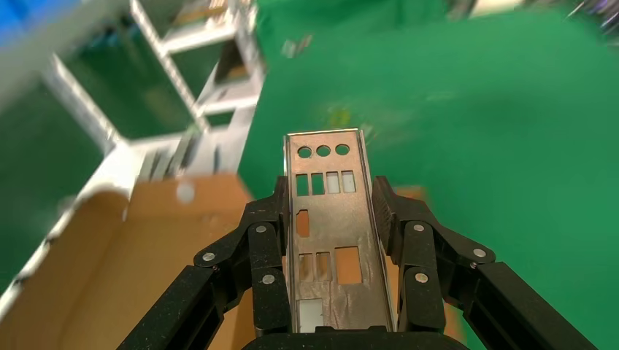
Q1. Estimate how far from the lens the point at (x=155, y=230) is.
A1. Somewhere near 13.8 inches.

Q2. Looking at this photo, what's the depth of the point at (x=530, y=192)?
A2. Maybe 12.7 inches.

Q3. Where along the depth axis is the box at pixel (x=109, y=277), counting from the camera?
A3. Roughly 12.8 inches from the viewpoint.

Q4. please estimate depth for the plate at pixel (x=328, y=219)
A4. It's roughly 6.3 inches from the lens.

